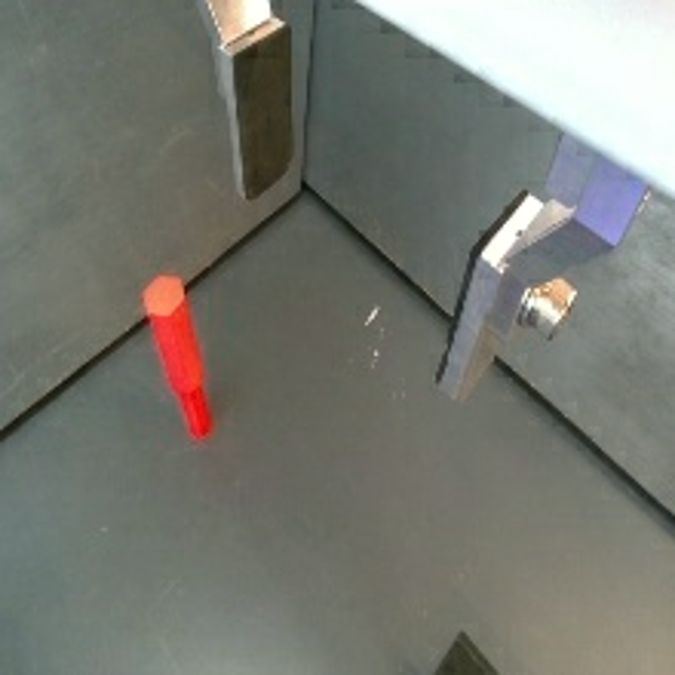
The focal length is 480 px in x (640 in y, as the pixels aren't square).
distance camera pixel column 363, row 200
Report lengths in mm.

I'd say 411 mm.

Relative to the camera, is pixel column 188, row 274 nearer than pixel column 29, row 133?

No.

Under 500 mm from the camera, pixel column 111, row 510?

Yes.

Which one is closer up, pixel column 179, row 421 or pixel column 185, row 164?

Pretty sure it's pixel column 179, row 421.

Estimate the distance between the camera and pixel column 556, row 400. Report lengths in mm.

The depth is 331 mm.

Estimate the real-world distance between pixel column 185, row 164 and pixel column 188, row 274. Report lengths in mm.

About 65 mm.

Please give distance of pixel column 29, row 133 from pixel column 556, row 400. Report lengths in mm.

About 382 mm apart.

